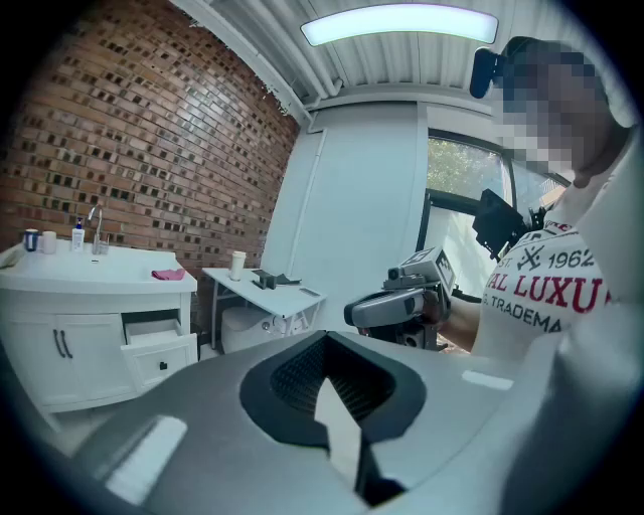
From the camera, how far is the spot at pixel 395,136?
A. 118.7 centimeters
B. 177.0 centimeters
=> A
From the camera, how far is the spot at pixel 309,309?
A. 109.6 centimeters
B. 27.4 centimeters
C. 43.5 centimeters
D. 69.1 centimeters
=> A
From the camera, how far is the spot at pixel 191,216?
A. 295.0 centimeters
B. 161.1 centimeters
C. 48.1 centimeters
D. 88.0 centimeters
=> D
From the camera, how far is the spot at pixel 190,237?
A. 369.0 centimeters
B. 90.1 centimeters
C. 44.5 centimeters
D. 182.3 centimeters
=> B
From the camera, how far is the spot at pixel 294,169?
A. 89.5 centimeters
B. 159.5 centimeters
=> B
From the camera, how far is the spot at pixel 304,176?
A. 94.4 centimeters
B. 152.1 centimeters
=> B
